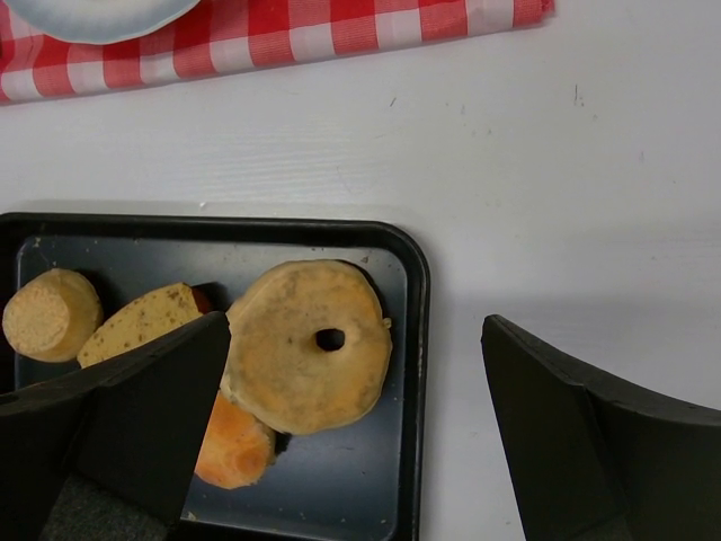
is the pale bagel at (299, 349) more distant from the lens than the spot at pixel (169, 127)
No.
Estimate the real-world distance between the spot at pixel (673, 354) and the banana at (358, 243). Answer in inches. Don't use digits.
Not visible.
